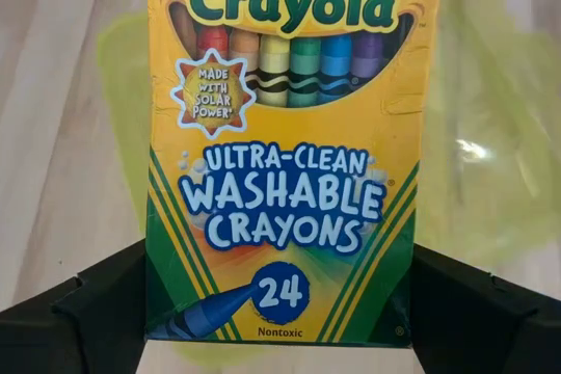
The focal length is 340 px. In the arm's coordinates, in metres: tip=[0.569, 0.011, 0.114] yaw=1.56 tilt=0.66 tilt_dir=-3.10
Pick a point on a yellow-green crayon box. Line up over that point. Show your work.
Yellow-green crayon box: pixel (285, 178)
Going straight down, the gripper lands at: (276, 245)
Error right in the picture ≈ 0.001 m
Error up in the picture ≈ 0.013 m
Picture right, in the arm's axes = (cos(yaw), sin(yaw)) = (cos(1.56), sin(1.56)) = (0.011, 1.000)
Picture up, in the arm's axes = (-sin(yaw), cos(yaw)) = (-1.000, 0.011)
Move = error right × picture right + error up × picture up = 0.001 × (0.011, 1.000) + 0.013 × (-1.000, 0.011) = (-0.013, 0.001) m
Goal = tip + move = (0.569, 0.011) + (-0.013, 0.001) = (0.556, 0.012) m
Length of the move = √((-0.013)² + 0.001²) = 0.013 m
Already lined up (within 0.02 m)? 0.013 < 0.02, so yes
